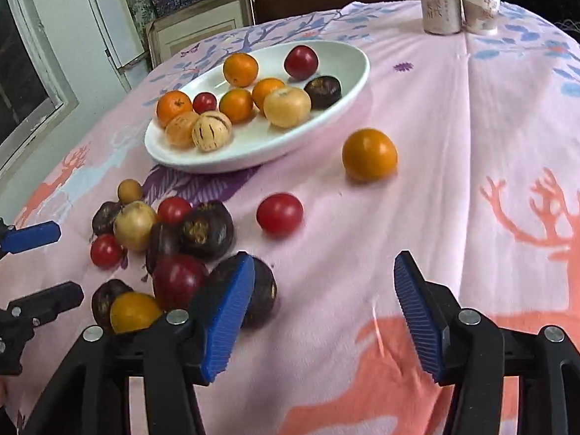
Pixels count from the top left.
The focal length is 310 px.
Discarding the one that sits higher in the picture, which of the paper cup or the red tomato at x=280, y=213 is kept?
The red tomato.
Counting pixel columns from the left edge, does the paper cup sit in a higher-numbered column than the red tomato at x=280, y=213?
Yes.
In normalised coordinates running from -1 at the left edge to +1 at the right edge, is the paper cup's horizontal coordinate positive or negative?
Positive.
If the only one of the paper cup and the red tomato at x=280, y=213 left unmoved is the one nearest the lens, is the paper cup left unmoved?
No.
